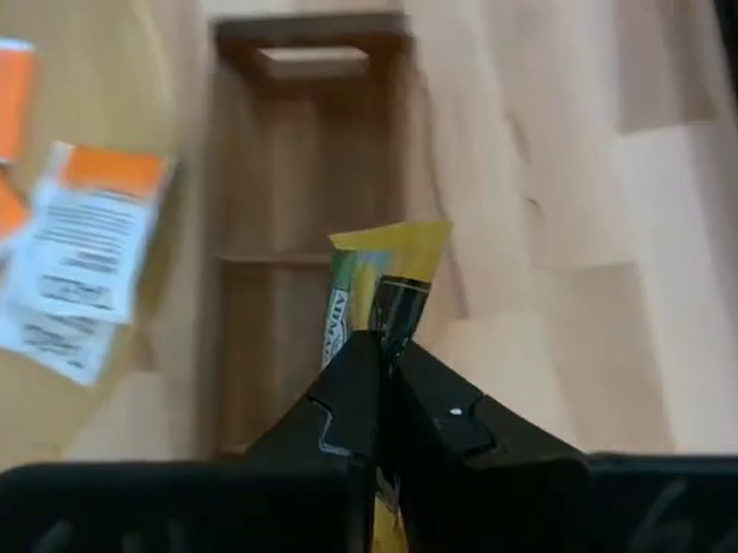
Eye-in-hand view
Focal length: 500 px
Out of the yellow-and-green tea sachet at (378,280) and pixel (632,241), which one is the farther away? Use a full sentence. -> When the yellow-and-green tea sachet at (378,280) and pixel (632,241) are compared by camera distance, the farther is pixel (632,241).
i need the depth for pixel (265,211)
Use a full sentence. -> Looking through the camera, pixel (265,211) is about 22.8 cm away.
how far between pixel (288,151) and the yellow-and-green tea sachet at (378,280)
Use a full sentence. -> A straight line from pixel (288,151) to the yellow-and-green tea sachet at (378,280) would be 13.8 cm long.
